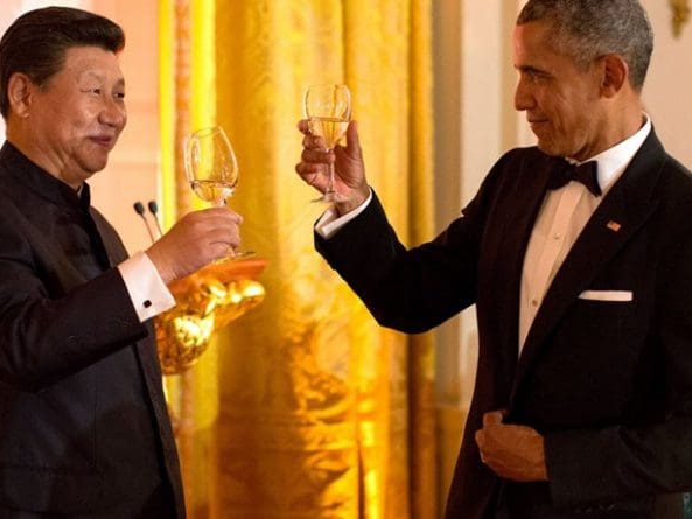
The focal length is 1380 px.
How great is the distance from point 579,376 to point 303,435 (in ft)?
5.70

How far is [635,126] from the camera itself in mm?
2279

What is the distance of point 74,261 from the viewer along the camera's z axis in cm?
228

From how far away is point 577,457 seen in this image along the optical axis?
6.91 ft

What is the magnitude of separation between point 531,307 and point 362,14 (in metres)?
1.79

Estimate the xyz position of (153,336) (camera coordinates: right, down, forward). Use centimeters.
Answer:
(-33, 13, 239)

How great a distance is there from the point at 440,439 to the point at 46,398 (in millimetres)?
2085

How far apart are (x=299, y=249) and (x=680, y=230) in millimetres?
1788

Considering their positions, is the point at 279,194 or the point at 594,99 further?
the point at 279,194

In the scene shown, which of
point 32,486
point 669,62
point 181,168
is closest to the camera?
point 32,486

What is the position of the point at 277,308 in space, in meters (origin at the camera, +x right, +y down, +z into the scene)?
(-0.19, 0.13, 3.79)

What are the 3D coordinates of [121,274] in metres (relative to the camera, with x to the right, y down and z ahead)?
(-0.34, 0.02, 2.09)

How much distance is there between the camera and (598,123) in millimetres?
2246

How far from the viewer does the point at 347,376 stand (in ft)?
12.7

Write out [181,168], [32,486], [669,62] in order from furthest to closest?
[669,62] > [181,168] > [32,486]

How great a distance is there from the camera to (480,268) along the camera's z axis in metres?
2.40

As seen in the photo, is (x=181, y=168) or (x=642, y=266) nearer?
(x=642, y=266)

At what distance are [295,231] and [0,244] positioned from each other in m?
1.72

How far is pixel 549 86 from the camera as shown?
225 cm

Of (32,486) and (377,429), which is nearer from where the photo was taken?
(32,486)

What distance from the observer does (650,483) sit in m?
2.10

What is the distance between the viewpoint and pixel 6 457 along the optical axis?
2.11 m

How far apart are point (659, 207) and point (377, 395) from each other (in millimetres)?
1850
